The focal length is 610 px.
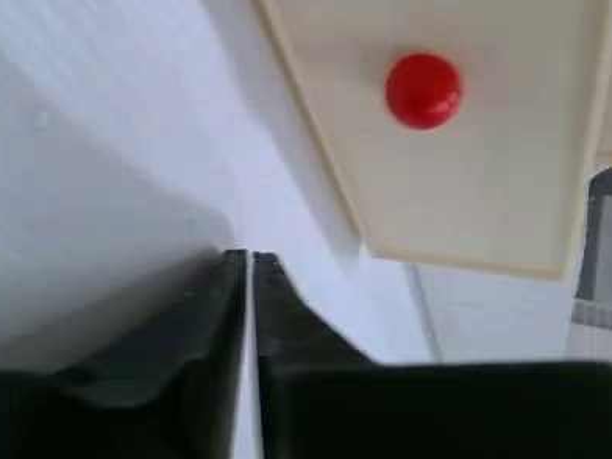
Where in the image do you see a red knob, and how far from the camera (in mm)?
[425,88], 151 mm

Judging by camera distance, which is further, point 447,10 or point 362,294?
point 362,294

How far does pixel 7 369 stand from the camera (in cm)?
8.7

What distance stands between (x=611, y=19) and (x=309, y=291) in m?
0.12

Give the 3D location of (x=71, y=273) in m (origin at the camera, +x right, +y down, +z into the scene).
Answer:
(-0.038, 0.007, 0.097)

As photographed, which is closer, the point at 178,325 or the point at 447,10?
the point at 178,325

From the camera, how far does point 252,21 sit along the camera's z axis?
14.4 cm

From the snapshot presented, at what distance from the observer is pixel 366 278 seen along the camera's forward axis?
270 millimetres

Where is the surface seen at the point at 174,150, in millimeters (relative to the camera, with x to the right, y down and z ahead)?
(-27, -16, 121)

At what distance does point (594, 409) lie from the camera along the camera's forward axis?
34mm

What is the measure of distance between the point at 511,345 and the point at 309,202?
12.36 inches

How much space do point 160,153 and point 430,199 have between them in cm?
11.7

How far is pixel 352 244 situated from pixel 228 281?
132 millimetres

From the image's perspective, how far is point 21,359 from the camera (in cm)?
9.0

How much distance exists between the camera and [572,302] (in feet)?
1.22

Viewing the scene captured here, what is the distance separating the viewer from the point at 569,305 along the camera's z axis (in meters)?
0.38

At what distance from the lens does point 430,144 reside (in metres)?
0.18

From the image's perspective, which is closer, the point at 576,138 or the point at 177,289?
the point at 177,289
